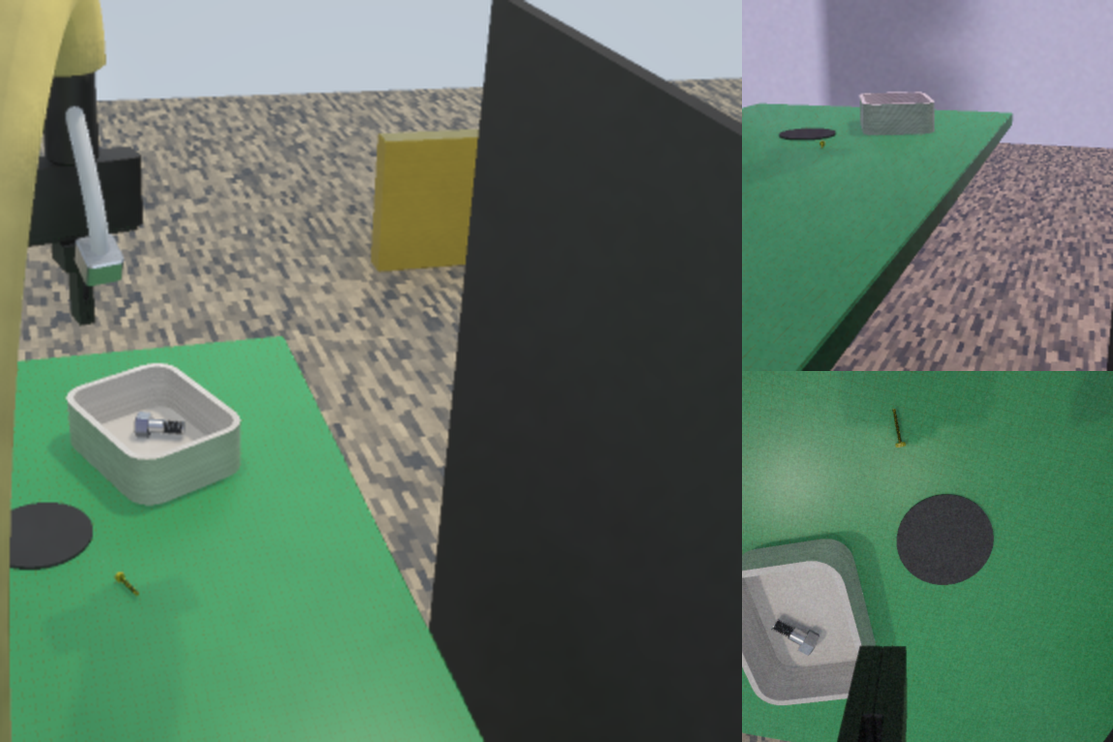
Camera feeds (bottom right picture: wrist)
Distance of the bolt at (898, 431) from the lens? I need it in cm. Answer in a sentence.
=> From where the picture was taken, the bolt at (898, 431) is about 31.0 cm away.
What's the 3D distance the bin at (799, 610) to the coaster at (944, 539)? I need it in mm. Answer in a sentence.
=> The vector from the bin at (799, 610) to the coaster at (944, 539) has a length of 191 mm.
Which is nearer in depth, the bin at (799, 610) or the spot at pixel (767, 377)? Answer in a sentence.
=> Comparing the bin at (799, 610) and the spot at pixel (767, 377), the smaller distance from the camera belongs to the spot at pixel (767, 377).
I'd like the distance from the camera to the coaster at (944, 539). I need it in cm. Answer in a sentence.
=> Seen from the camera, the coaster at (944, 539) lies at a depth of 35.9 cm.
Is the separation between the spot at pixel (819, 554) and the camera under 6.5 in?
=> No.
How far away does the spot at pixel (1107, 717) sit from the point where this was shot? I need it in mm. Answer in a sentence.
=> Seen from the camera, the spot at pixel (1107, 717) lies at a depth of 482 mm.
